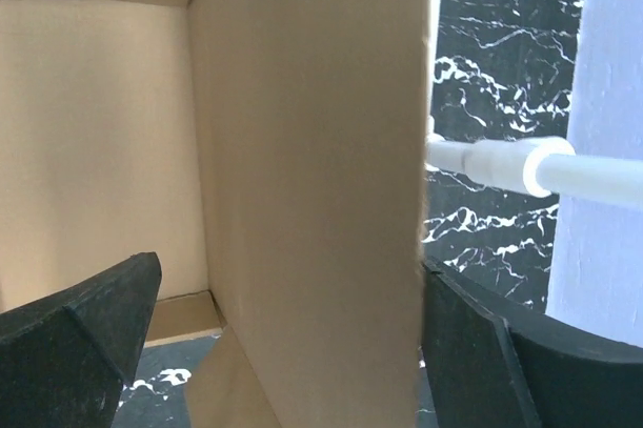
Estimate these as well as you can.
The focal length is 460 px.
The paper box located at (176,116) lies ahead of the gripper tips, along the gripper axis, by 8.8 inches.
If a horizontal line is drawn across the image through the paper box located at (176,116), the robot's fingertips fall below it.
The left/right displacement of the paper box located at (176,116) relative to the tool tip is 3.8 inches to the left.
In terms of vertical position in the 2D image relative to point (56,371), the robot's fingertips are further up.
